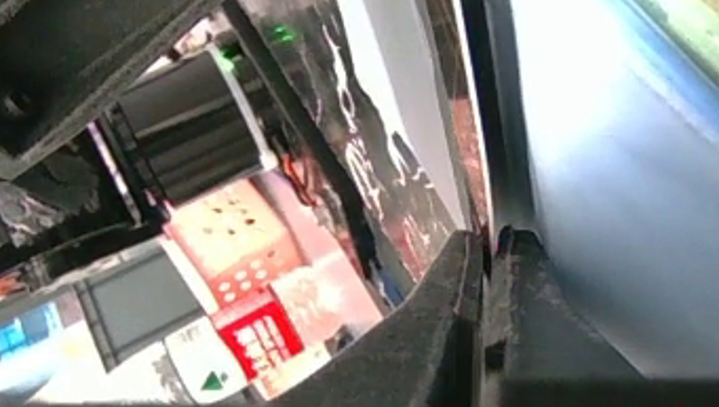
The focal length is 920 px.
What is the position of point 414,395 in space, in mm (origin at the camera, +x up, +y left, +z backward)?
(-17, -5, -81)

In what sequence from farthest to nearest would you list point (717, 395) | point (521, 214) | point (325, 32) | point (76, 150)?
point (76, 150)
point (325, 32)
point (521, 214)
point (717, 395)

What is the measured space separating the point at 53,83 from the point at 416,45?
0.080 metres

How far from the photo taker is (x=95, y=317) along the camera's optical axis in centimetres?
259.1

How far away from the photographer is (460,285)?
0.372 feet

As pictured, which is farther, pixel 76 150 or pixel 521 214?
pixel 76 150

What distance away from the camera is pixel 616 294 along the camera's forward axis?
11.6 cm

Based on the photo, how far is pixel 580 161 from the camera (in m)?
0.108

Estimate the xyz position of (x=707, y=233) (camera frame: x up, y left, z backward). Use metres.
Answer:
(-0.003, -0.036, -0.090)

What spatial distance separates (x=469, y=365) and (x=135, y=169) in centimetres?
34.1

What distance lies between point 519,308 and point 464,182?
0.048m

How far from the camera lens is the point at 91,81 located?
0.607 ft

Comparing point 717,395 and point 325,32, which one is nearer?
point 717,395

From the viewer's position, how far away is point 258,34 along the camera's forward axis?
419 mm

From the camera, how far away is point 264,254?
0.792 metres

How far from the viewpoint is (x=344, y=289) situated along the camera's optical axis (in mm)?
719

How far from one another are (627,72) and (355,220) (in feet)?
0.970

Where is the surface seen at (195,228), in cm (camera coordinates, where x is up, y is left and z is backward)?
(-2.0, 13.5, -82.2)

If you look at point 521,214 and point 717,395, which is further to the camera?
point 521,214

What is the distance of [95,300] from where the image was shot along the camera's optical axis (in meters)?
2.660

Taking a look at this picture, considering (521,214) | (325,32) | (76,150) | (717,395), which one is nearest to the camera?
(717,395)

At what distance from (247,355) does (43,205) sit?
378mm

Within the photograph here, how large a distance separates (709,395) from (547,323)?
0.067 m
